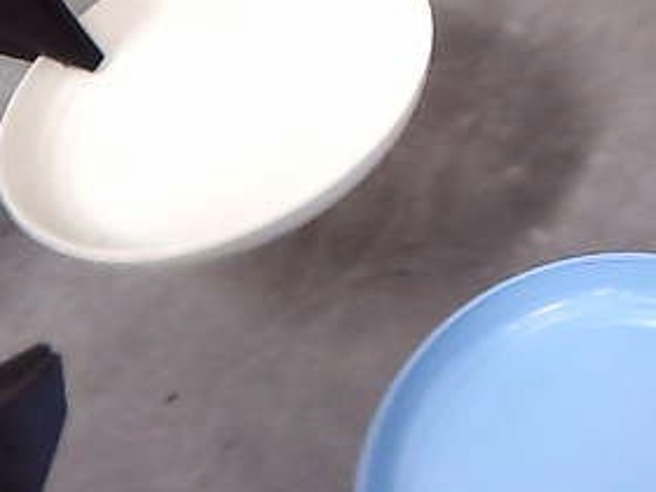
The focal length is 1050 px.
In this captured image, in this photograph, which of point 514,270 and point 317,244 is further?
point 317,244

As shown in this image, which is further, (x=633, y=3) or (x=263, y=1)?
(x=633, y=3)

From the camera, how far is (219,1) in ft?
1.636

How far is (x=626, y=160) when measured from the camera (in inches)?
19.71

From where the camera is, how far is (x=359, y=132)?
1.388 ft

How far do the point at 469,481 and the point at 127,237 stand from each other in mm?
168

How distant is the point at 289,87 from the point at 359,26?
41 millimetres

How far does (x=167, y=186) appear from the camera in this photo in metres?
0.452

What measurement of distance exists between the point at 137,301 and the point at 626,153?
0.257m

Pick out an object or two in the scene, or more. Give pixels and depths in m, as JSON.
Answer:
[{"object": "blue plate", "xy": [629, 476], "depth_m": 0.413}, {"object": "white plate", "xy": [214, 92], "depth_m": 0.477}]

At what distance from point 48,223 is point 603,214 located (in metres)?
0.245

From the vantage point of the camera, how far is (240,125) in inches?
18.15

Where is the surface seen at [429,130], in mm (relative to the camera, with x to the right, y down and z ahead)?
(53, -61, 555)

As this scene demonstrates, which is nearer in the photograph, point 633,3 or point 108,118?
point 108,118

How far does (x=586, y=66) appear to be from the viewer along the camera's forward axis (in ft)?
1.777

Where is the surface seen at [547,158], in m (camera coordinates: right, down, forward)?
(0.109, -0.043, 0.518)

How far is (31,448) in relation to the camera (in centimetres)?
12.2

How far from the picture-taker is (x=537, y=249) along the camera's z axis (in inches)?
19.28
